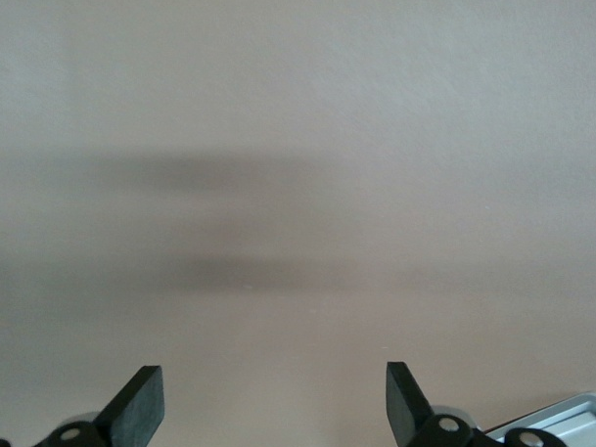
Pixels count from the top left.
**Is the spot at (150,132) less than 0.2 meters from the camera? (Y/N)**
N.

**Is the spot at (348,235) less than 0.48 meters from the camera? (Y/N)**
Y.

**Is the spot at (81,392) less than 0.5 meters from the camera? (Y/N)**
Y.

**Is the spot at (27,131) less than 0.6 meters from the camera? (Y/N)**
Y.

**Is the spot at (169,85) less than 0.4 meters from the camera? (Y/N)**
Y.

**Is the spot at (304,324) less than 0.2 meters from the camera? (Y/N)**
N.

